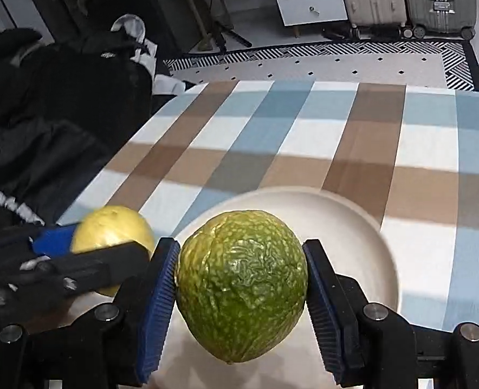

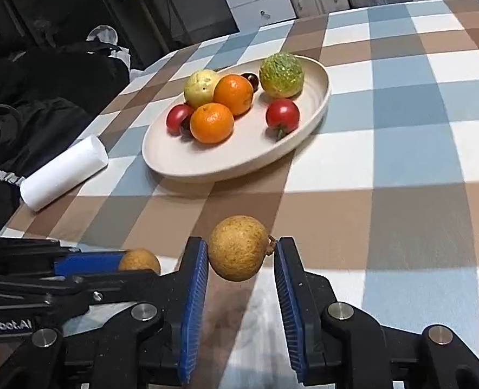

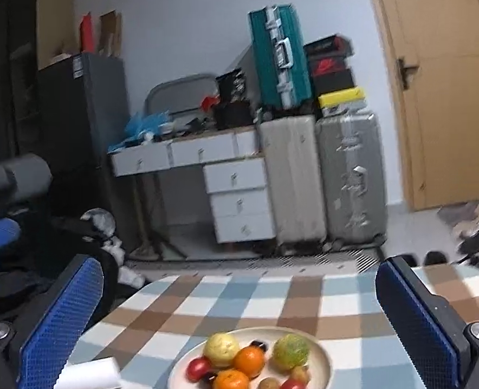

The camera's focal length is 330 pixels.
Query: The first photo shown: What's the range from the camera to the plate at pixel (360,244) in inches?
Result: 10.2 in, roughly.
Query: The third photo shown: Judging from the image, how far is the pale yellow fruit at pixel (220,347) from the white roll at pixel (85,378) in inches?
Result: Approximately 7.9 in.
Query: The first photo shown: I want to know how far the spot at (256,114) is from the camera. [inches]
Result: The depth is 18.3 in.
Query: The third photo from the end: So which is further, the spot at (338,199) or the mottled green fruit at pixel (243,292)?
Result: It's the spot at (338,199).
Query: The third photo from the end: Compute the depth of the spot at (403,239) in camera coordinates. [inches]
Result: Approximately 10.2 in.
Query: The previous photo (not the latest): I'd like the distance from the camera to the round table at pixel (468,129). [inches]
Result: Roughly 8.8 in from the viewpoint.
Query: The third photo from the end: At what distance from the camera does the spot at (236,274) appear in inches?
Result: Estimated at 3.9 in.
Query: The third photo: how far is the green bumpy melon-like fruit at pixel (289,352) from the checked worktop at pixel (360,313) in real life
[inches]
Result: Around 7.1 in.
